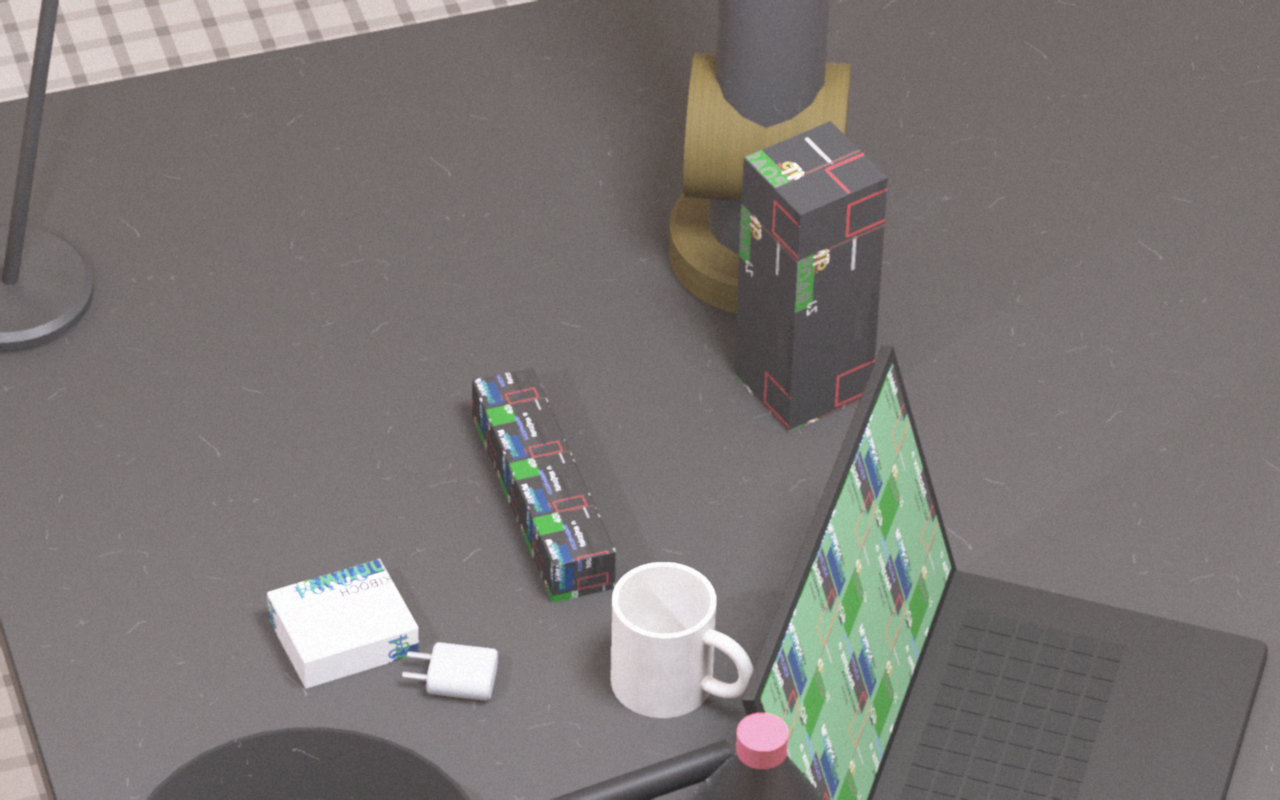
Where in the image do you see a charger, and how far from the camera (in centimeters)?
(458, 671), 339.1 centimeters

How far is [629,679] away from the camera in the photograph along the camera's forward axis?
3377mm

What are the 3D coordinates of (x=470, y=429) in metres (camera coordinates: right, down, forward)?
(-0.121, 0.021, 3.586)

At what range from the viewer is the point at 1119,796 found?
3.333 metres

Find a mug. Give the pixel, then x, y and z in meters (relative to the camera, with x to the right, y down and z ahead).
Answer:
[669,642], at (0.020, 0.161, 3.340)

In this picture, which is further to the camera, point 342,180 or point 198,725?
point 342,180

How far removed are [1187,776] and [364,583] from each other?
1.878ft

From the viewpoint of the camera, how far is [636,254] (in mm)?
3721

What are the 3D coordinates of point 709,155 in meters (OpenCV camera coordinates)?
(0.049, -0.174, 3.591)

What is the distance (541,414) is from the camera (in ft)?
11.627

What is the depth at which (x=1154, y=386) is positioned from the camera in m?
3.630

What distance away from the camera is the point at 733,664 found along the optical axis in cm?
342.8

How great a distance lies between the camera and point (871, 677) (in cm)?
332.1

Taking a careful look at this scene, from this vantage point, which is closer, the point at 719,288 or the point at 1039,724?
the point at 1039,724

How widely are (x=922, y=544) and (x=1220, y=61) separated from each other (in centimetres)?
65.0

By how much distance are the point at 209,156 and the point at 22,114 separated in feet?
0.496

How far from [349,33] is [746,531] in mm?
1805

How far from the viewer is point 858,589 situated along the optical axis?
3.296 metres
